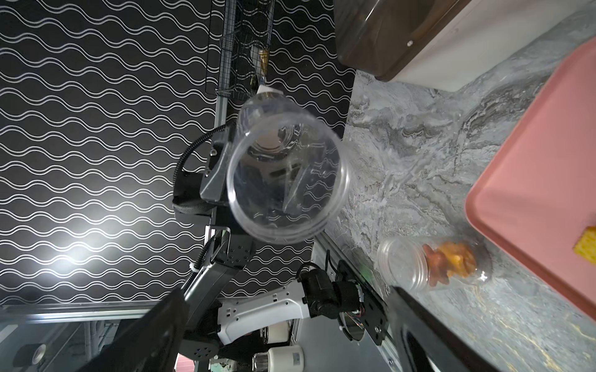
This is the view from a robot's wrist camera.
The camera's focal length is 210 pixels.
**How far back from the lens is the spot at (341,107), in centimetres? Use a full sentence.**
The distance between the lens and the spot at (341,107) is 72.1 cm.

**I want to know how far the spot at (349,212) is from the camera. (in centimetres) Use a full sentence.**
In this image, the depth of the spot at (349,212) is roughly 60.6 cm.

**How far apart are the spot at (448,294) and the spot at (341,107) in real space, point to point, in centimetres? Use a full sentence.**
As the crow flies, the spot at (448,294) to the spot at (341,107) is 57.2 cm.

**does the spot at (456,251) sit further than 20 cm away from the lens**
Yes.

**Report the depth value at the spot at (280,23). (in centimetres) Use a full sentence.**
Measured from the camera, the spot at (280,23) is 62.1 cm away.

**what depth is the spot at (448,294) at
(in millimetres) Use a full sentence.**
The camera is separated from the spot at (448,294) by 322 mm.

